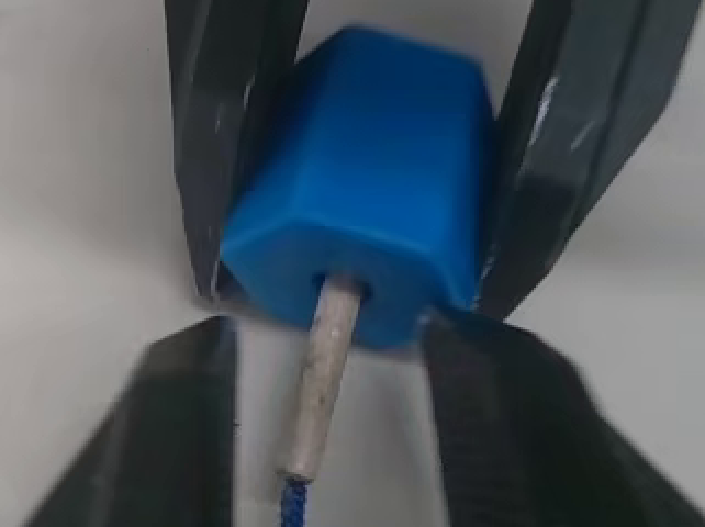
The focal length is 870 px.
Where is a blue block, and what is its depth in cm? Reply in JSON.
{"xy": [370, 178], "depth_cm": 9.8}
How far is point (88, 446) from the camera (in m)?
0.078
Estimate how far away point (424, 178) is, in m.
0.098
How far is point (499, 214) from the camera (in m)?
0.099
